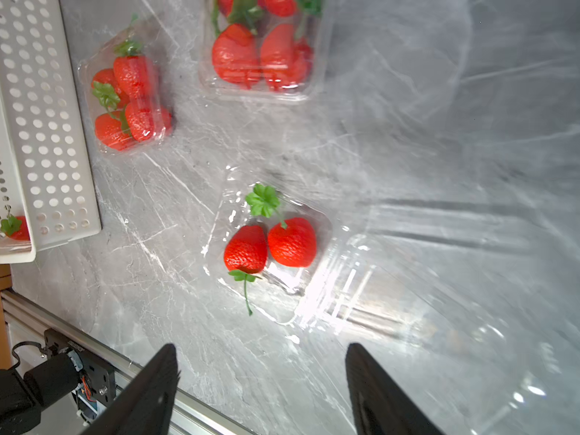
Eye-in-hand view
What's the lateral misalignment of the strawberry at (x=113, y=132) relative to the jaws? Measure in centimetres. Answer in a sentence.

The lateral shift required before the jaws line up with the strawberry at (x=113, y=132) is 15.6 centimetres to the left.

What's the lateral misalignment of the strawberry-filled clamshell at (x=120, y=76) relative to the jaws? Measure in centimetres. Answer in a sentence.

The lateral shift required before the jaws line up with the strawberry-filled clamshell at (x=120, y=76) is 13.8 centimetres to the left.

What's the lateral misalignment of the container at (x=263, y=57) relative to the jaws? Measure in centimetres. Answer in a sentence.

The lateral shift required before the jaws line up with the container at (x=263, y=57) is 0.1 centimetres to the left.

What's the forward offset of the strawberry at (x=113, y=132) from the fingertips along the tool axis? Measure in centimetres. Answer in a sentence.

Along the gripper's pointing direction, the strawberry at (x=113, y=132) lies ahead of the fingertips by 20.1 centimetres.

how far do I still have to push forward to be even with the container at (x=263, y=57)
Measure in centimetres. Answer in a sentence.

The axial distance from the jaws to the container at (x=263, y=57) is 14.1 centimetres.

In the camera's picture, would you move the gripper up or down to point at the strawberry at (x=113, y=132)? Answer in a sentence.

In the camera picture, the vertical way to aim at the strawberry at (x=113, y=132) is up.

Can you tell how far the strawberry-filled clamshell at (x=120, y=76) is from the camera? Measure in centimetres. Answer in a sentence.

Seen from the camera, the strawberry-filled clamshell at (x=120, y=76) lies at a depth of 23.7 centimetres.

